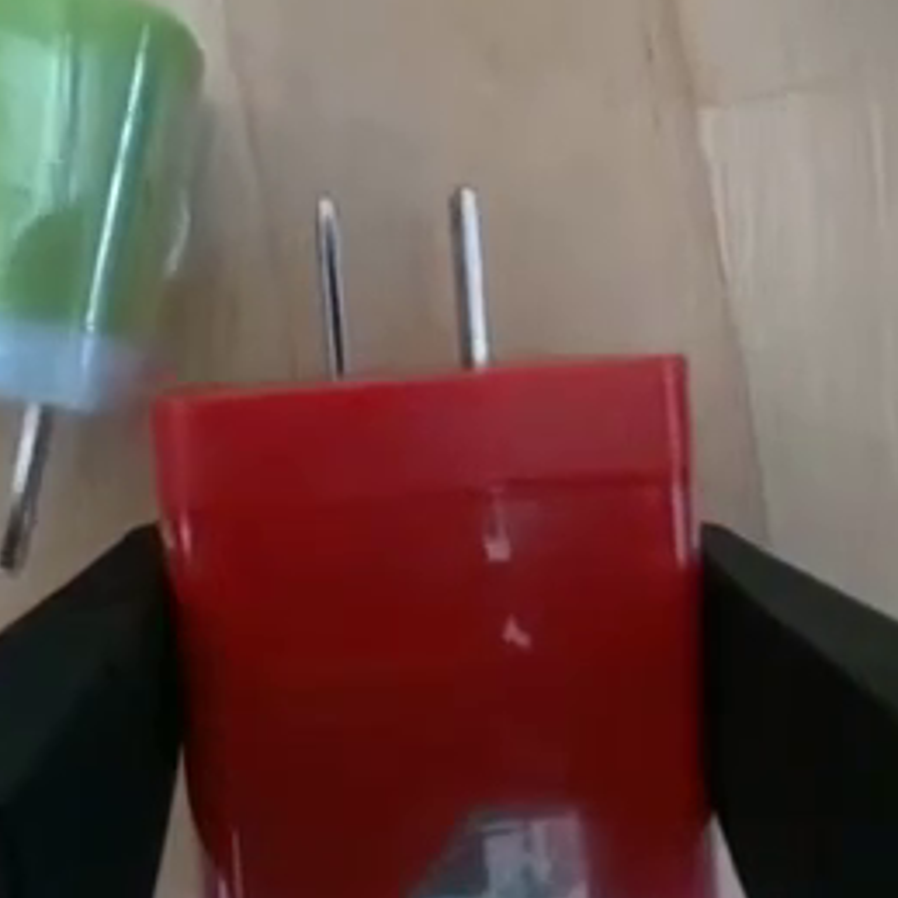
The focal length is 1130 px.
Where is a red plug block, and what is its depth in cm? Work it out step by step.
Location: (431, 532)
Edge pixels: (187, 717), (699, 677)
Size in the image = sqrt((699 - 187)^2 + (717 - 677)^2) = 514 px
Real size: about 4.1 cm
Distance from the camera = focal length * real size / size in the image = 1130 * 4.1 / 514 = 9.0 cm
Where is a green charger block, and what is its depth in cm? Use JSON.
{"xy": [1, 220], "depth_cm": 8.9}
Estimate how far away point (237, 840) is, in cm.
9.0
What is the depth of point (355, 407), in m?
0.089
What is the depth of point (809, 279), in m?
0.121
